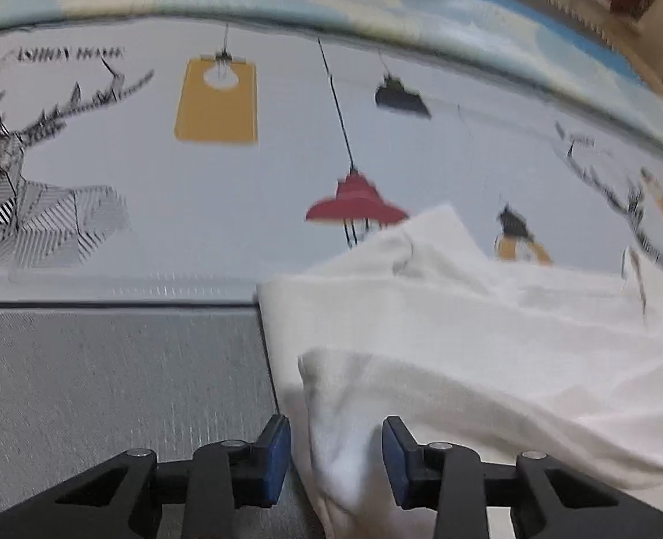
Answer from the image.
The estimated depth of the surface at (538, 170) from the camera is 0.401 m.
The image puts the surface at (333, 111) at a depth of 0.346 m.
As the crow flies, the surface at (538, 170) to the surface at (65, 152) is 0.423 m.
